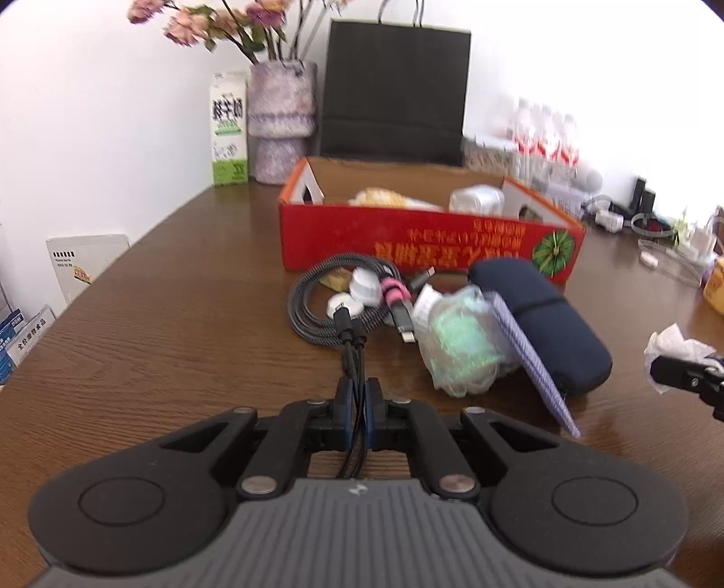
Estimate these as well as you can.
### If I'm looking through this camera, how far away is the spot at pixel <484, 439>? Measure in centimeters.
7.5 centimeters

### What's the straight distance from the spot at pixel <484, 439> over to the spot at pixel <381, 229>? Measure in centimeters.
24.9 centimeters

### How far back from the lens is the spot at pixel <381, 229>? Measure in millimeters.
303 millimeters

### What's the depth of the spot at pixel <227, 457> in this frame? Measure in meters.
0.070 meters

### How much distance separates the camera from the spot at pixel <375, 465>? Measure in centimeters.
16.5 centimeters

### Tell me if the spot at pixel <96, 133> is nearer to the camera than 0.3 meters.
nope

